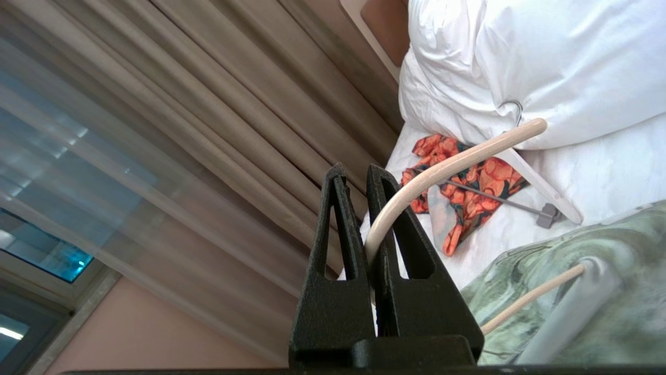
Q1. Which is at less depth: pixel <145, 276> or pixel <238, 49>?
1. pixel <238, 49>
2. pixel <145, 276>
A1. 2

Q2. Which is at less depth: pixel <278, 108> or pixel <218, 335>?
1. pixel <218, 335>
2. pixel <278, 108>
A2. 1

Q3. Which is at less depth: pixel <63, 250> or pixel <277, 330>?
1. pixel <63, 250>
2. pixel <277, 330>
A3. 1

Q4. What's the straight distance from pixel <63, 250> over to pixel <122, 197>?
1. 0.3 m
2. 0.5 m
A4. 1

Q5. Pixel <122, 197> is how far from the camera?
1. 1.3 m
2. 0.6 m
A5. 1

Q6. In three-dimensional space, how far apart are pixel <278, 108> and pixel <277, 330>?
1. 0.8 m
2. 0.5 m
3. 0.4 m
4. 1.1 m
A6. 4

